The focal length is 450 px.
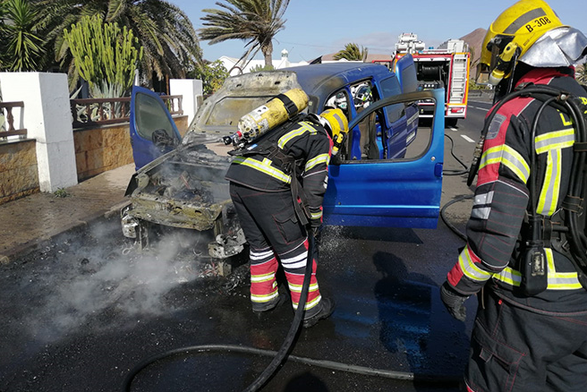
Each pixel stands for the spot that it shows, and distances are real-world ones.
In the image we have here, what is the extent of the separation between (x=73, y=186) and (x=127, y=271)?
3634mm

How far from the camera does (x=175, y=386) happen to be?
2.85 m

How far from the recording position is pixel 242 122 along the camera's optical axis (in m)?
3.21

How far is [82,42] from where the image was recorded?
8.67 meters

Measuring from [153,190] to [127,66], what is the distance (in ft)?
18.8

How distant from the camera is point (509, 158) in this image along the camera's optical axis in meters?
1.68

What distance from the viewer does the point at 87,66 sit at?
8875 millimetres

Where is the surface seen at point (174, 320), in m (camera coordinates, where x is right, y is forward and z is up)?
(-0.97, 3.62, -1.01)

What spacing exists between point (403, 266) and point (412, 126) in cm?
300

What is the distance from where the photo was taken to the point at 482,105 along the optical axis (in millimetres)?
28578

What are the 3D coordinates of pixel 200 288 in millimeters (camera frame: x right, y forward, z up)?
(-863, 4156, -863)

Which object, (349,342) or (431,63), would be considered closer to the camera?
(349,342)

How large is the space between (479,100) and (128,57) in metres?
32.1

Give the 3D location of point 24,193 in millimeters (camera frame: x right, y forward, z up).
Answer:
(-4042, 6703, 34)

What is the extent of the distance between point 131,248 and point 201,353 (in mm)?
1931

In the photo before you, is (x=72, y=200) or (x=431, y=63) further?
(x=431, y=63)

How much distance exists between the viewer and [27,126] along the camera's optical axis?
6816 millimetres

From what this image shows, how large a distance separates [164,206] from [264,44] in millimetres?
18183

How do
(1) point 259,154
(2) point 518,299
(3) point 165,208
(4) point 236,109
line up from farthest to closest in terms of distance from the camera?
1. (4) point 236,109
2. (3) point 165,208
3. (1) point 259,154
4. (2) point 518,299

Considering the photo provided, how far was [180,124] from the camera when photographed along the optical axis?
1087 cm

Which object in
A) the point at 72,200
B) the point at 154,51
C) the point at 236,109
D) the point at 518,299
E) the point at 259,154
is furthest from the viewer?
the point at 154,51

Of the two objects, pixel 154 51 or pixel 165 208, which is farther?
pixel 154 51

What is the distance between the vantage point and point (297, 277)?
343 cm
